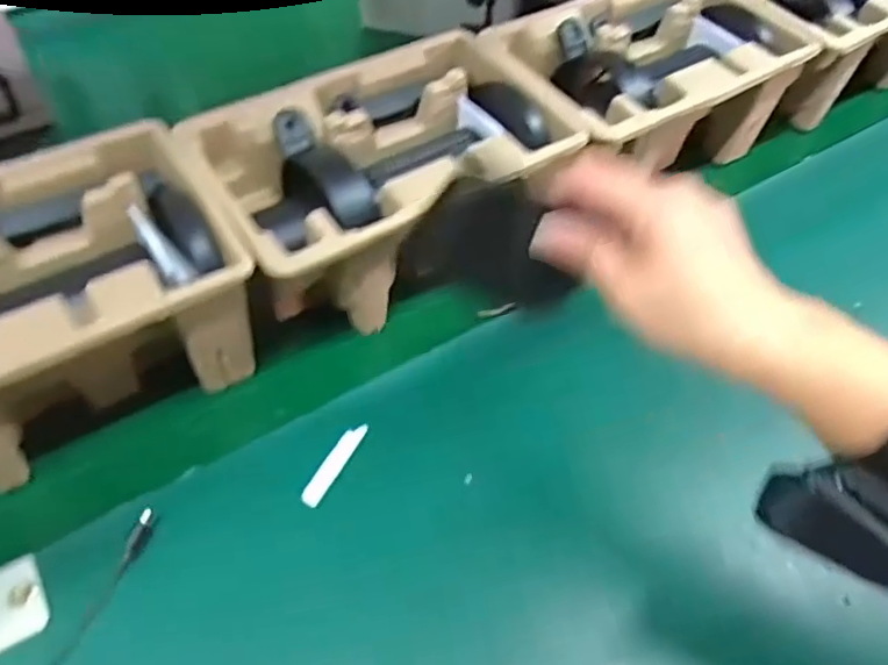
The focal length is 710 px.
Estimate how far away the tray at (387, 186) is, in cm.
48.2
